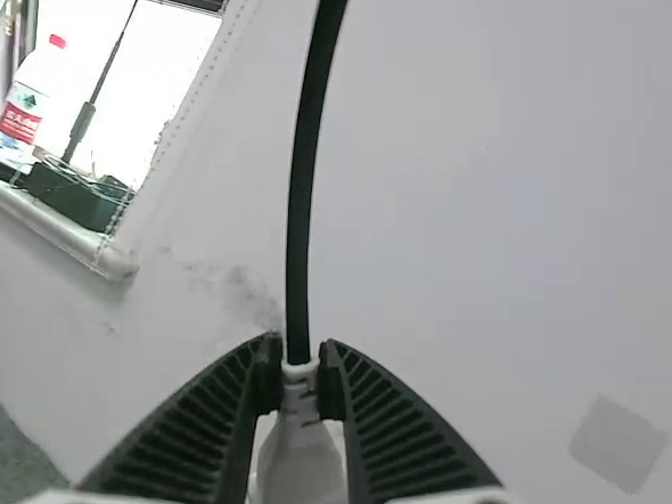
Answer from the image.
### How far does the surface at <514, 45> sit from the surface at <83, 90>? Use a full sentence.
In the real scene, the surface at <83, 90> and the surface at <514, 45> are separated by 0.774 m, point to point.

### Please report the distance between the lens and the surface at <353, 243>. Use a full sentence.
In camera coordinates, the surface at <353, 243> has a depth of 0.539 m.

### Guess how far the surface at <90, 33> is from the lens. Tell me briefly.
The scene depth at the surface at <90, 33> is 0.950 m.

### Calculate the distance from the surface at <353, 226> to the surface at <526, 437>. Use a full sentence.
Measured in 3D, the distance from the surface at <353, 226> to the surface at <526, 437> is 0.255 m.

